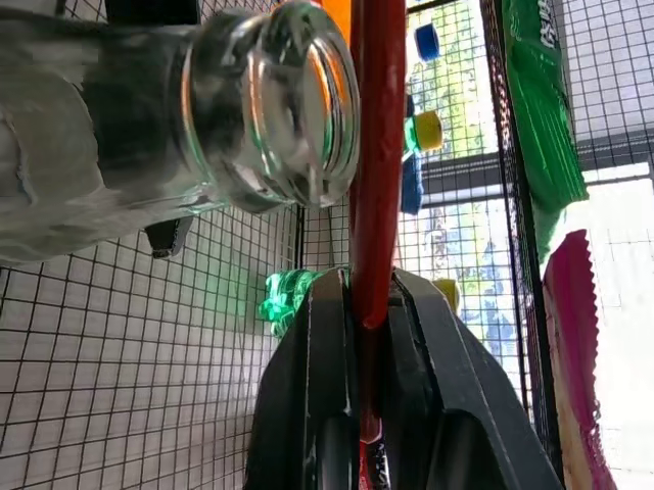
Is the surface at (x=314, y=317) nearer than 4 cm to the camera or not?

No

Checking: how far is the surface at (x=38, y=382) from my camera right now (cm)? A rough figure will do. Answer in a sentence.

It's about 21 cm away.

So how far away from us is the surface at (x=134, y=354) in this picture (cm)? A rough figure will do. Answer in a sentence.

Its depth is about 27 cm.

